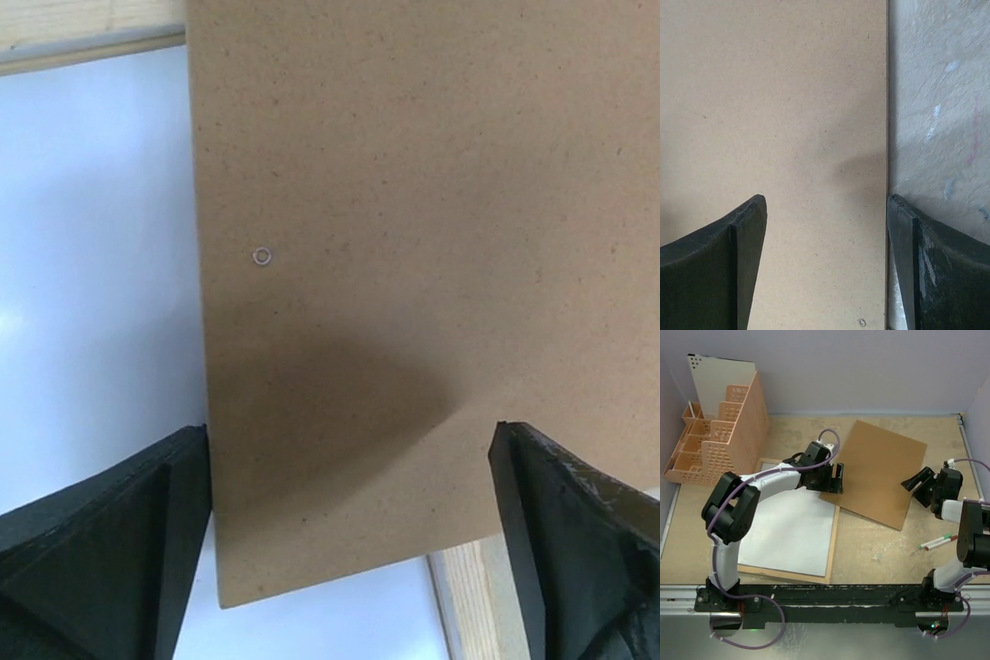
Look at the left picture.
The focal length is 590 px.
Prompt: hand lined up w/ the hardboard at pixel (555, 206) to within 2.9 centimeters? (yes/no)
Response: no

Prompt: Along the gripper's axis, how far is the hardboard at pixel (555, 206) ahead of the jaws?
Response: 6.1 centimeters

